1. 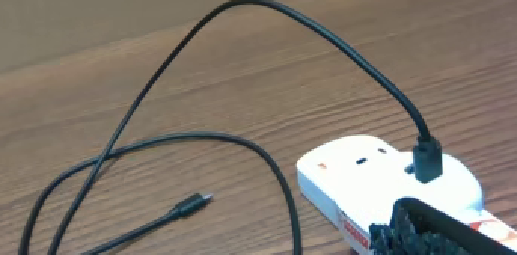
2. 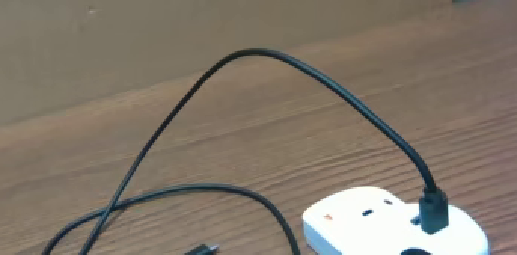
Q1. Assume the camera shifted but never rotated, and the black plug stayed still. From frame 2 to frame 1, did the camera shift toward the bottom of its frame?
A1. yes

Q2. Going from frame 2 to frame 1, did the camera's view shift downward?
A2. yes

